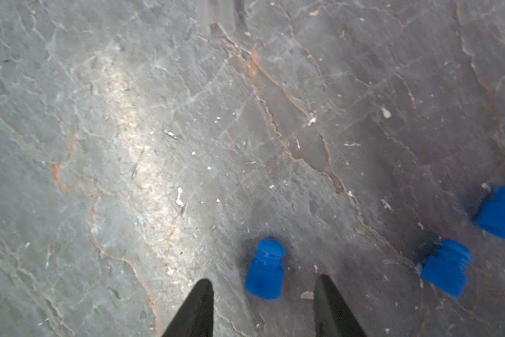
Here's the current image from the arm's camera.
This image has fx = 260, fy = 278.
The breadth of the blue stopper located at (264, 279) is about 0.6 in.
